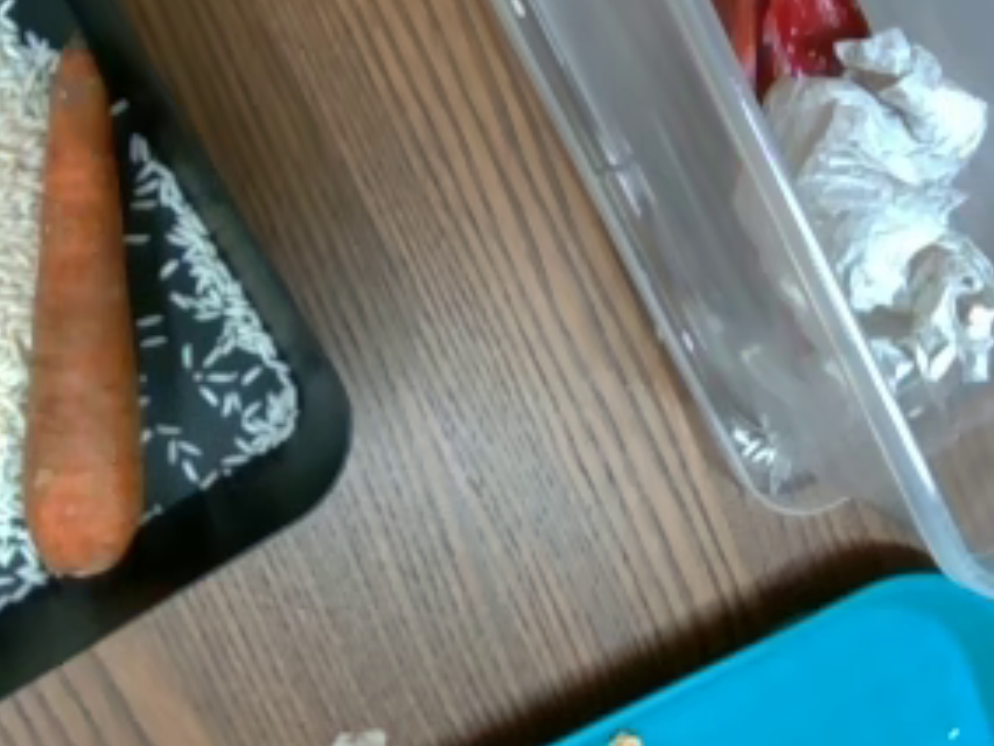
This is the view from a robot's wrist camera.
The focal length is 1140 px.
Query: Roughly where is the carrot relative to the camera, in cm? Use x right, y down, z forward for the axes and give x, y, z.
Result: (-8.8, 1.7, 26.5)
